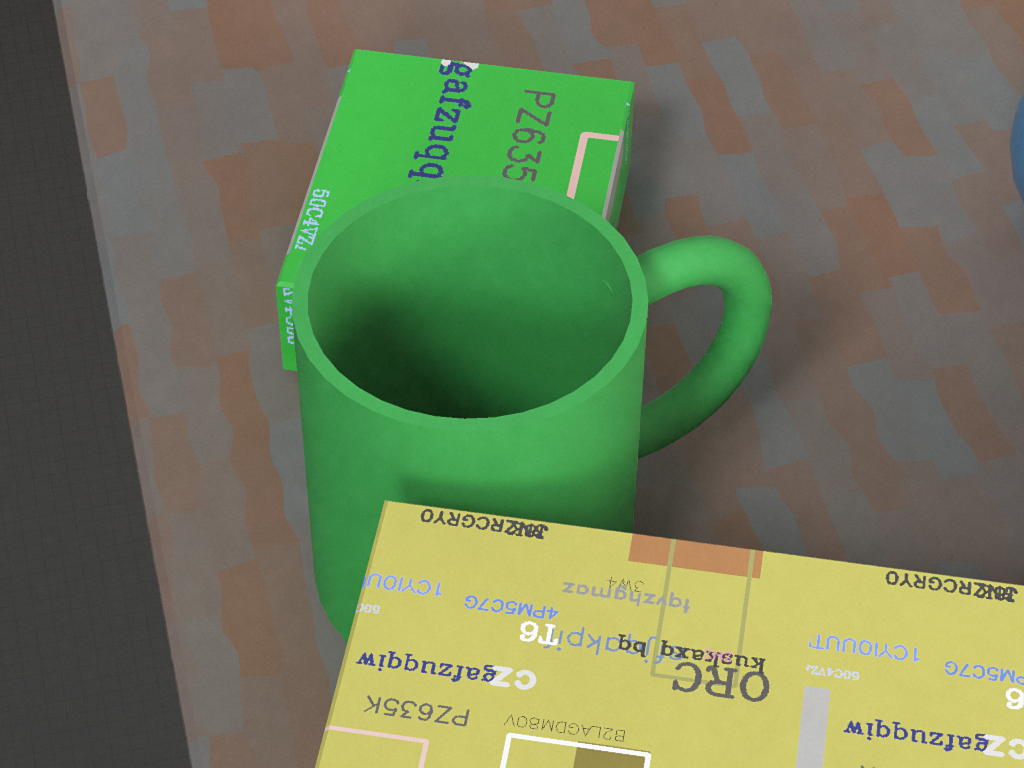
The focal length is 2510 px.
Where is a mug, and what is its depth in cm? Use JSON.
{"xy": [490, 344], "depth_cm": 53.1}
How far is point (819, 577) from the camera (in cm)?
44.3
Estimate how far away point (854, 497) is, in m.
0.549
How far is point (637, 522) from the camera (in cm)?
54.4
